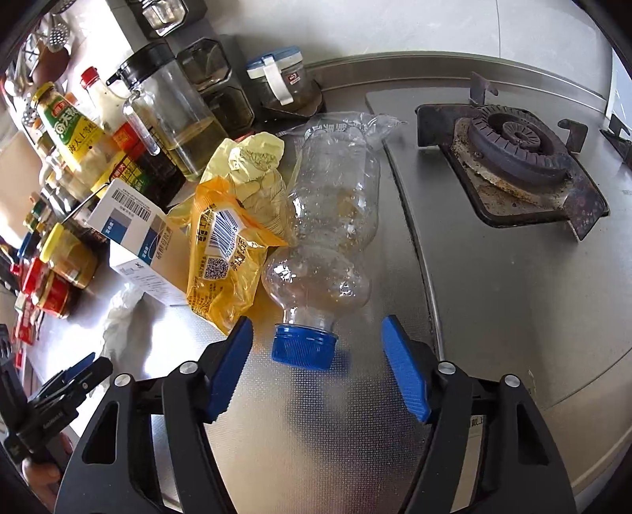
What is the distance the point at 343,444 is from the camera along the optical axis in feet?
0.347

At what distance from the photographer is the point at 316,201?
126 mm

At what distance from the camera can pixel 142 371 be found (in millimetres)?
162

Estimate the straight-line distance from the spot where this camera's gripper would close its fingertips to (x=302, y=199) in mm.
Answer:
70

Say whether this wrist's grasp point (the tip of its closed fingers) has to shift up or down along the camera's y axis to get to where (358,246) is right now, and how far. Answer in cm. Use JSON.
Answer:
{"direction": "up", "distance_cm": 4.3}

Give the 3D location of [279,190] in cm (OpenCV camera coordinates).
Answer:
(-2.5, -4.8, 16.4)

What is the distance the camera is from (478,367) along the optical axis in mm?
98

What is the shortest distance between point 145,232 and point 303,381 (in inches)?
5.55

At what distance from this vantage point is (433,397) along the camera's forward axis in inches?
2.38

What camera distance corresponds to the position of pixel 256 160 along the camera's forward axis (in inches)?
6.73

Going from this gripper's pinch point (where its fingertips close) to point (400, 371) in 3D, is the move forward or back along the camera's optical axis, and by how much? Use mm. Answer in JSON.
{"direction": "back", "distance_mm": 46}

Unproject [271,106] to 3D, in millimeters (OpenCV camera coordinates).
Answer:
(-63, -222, 297)

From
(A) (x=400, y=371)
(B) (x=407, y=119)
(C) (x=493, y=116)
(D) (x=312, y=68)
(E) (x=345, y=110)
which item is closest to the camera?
(A) (x=400, y=371)

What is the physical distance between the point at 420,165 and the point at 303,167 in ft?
0.350

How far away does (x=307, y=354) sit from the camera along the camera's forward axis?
0.335 ft

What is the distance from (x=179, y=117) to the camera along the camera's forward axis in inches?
8.09

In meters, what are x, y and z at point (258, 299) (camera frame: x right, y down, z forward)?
(-0.041, 0.028, 0.170)

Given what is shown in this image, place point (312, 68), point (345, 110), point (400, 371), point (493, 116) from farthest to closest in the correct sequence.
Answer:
1. point (312, 68)
2. point (345, 110)
3. point (493, 116)
4. point (400, 371)

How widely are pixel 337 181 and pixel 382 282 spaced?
0.228 ft

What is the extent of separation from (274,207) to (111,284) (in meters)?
0.274

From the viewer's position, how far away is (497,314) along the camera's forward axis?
10.8cm

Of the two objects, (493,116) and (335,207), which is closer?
(335,207)

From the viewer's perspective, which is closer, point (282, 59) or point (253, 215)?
point (253, 215)

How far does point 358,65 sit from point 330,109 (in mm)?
124

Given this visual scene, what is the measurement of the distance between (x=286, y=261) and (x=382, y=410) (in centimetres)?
9.6

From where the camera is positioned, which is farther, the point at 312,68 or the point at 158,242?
the point at 312,68

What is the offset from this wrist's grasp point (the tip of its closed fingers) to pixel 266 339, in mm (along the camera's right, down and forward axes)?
(-33, 16, 23)
